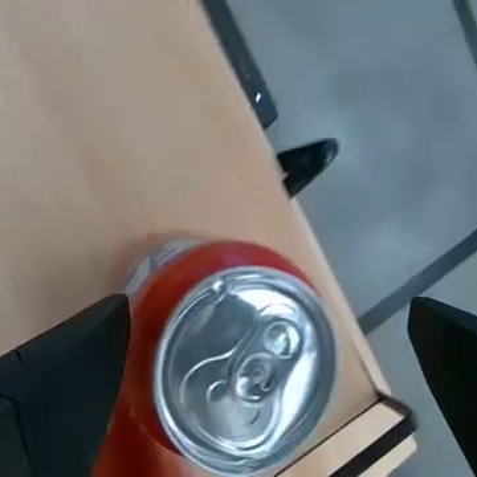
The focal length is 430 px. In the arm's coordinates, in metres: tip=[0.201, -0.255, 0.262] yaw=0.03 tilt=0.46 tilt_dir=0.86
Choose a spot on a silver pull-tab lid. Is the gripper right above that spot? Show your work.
Silver pull-tab lid: at (245, 358)
Spot straight below the gripper: (262, 302)
Gap right in the picture ≈ -0.004 m
Gap up in the picture ≈ -0.016 m
Picture right, in the arm's axes = (cos(yaw), sin(yaw)) = (cos(0.03), sin(0.03)) = (1.000, 0.030)
Picture up, in the arm's axes = (-sin(yaw), cos(yaw)) = (-0.030, 1.000)
Move = gap right × picture right + gap up × picture up = -0.004 × (1.000, 0.030) + (-0.016) × (-0.030, 1.000) = (-0.004, -0.016) m
Goal = tip + move = (0.201, -0.255) + (-0.004, -0.016) = (0.197, -0.271) m
Distance to move = √((-0.004)² + (-0.016)²) = 0.016 m
Lined up (within 0.02 m)? 0.016 < 0.02, so yes
